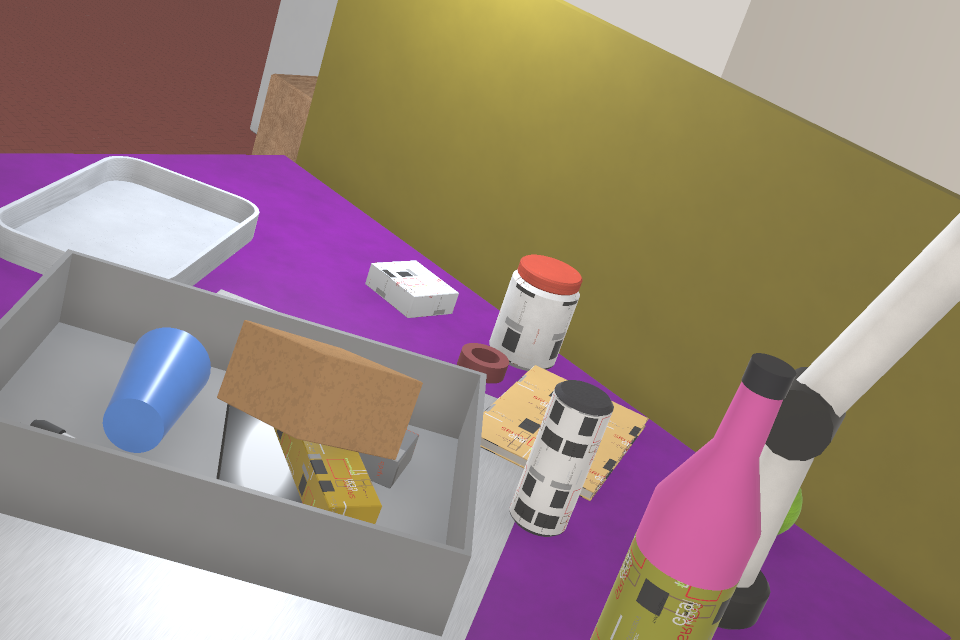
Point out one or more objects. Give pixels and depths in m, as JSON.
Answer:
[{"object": "cup", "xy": [155, 388], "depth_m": 1.018}]

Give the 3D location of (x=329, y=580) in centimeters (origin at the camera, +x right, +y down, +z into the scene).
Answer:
(-11.0, 19.1, 93.5)

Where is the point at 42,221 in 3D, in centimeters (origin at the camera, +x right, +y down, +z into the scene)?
(-47.0, -10.6, 137.0)

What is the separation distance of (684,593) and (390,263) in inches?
29.04

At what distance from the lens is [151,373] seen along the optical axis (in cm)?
103.2

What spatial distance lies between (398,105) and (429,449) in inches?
25.30

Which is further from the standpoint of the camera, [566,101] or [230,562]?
[566,101]

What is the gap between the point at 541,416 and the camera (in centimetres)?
129.8

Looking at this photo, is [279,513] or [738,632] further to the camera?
[738,632]

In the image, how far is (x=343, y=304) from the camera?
1.422 m

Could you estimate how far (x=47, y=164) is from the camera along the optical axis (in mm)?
1519

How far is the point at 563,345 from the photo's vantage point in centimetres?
152.0

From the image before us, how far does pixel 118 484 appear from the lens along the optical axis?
91.0cm

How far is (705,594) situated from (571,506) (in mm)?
278

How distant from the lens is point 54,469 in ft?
2.976

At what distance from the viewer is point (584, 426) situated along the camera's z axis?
41.97 inches

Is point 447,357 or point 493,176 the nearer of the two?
point 447,357

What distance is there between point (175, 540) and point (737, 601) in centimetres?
46.2
